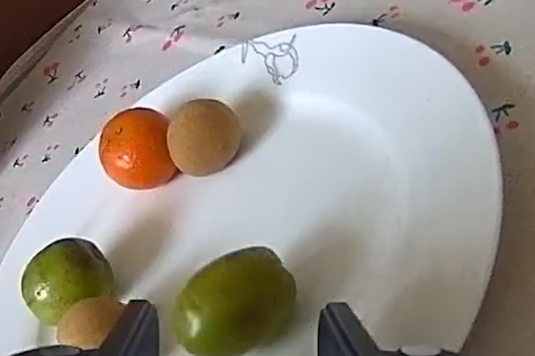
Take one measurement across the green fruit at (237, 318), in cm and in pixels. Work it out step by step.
True size: about 2.8 cm
Opposite edges: (216, 258), (250, 352)
Size in pixels = sqrt((250 - 216)^2 + (352 - 258)^2) = 100 px
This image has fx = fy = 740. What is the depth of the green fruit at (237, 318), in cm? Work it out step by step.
Distance = focal length * true size / size in pixels = 740 * 2.8 / 100 = 20.7 cm
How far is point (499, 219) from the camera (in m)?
0.177
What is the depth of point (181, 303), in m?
0.205
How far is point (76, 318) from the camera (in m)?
0.221
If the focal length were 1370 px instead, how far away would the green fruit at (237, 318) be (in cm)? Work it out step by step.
Distance = focal length * true size / size in pixels = 1370 * 2.8 / 100 = 38.4 cm
